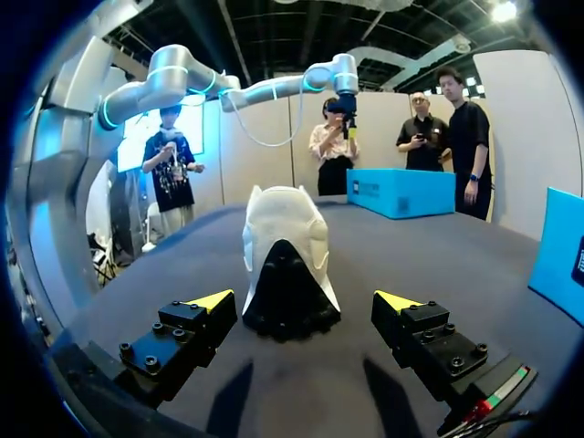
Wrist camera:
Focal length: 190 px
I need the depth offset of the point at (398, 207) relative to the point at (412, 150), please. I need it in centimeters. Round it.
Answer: -95 centimetres
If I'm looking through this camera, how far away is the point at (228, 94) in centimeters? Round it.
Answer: 62 centimetres
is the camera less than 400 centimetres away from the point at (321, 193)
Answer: yep
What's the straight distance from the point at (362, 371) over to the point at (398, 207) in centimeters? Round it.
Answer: 47 centimetres
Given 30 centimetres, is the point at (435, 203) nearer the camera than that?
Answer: nope
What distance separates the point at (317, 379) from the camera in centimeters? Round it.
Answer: 10 centimetres
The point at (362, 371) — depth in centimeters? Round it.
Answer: 11 centimetres
